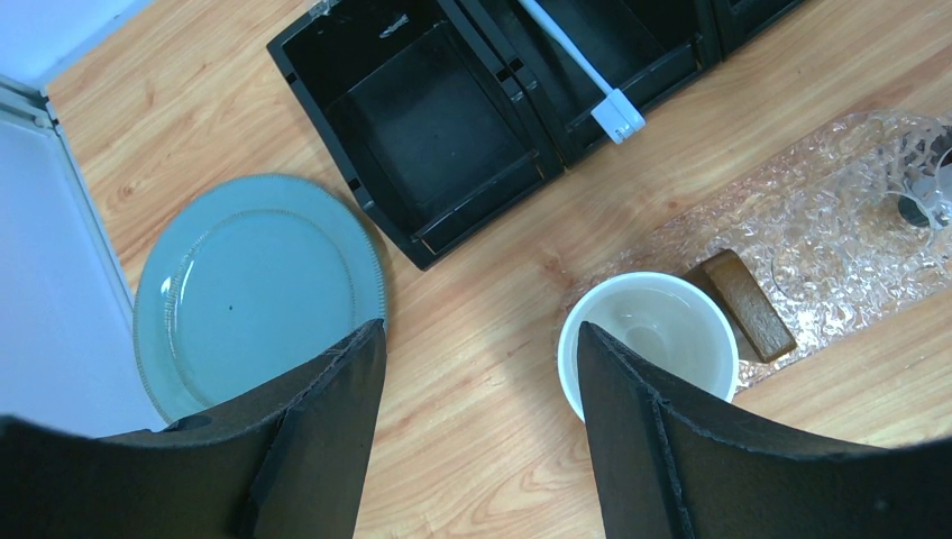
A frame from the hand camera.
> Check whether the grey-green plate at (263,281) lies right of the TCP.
No.
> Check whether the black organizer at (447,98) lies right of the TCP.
No.
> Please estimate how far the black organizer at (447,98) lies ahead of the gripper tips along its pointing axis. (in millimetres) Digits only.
263
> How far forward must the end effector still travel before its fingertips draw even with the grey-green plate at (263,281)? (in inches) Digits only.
6.3
